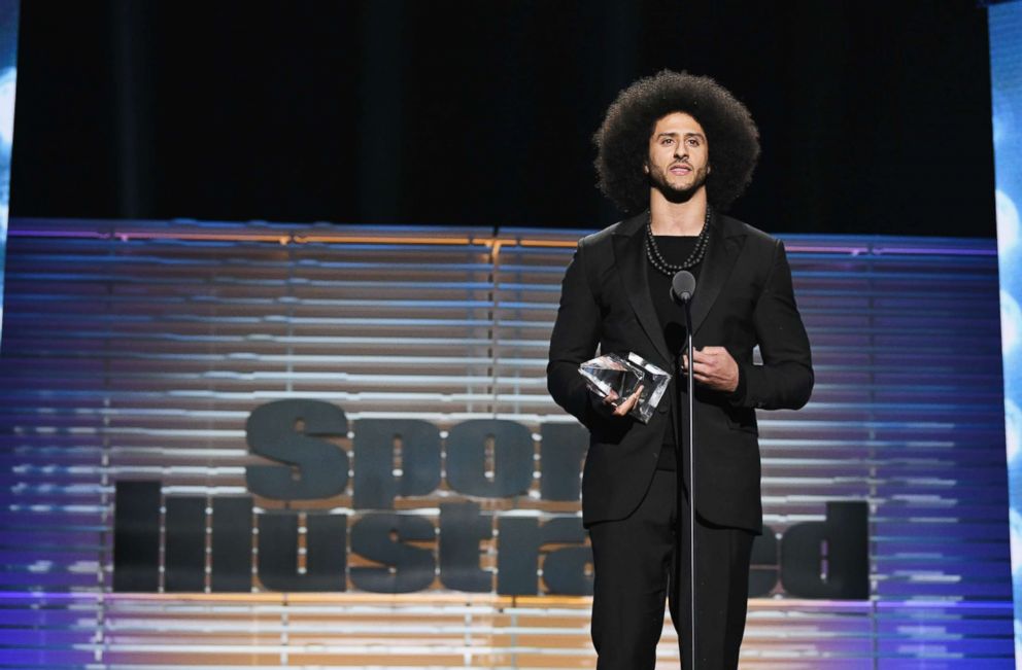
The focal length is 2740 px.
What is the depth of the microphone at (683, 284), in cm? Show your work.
Edge pixels: (683, 270), (683, 303)
Real size parallel to the image plane ≈ 6.2 cm
Size in the image = 303 - 270 = 33 px
Depth = focal length · real size / size in the image = 2740 · 6.2 / 33 = 514.8 cm
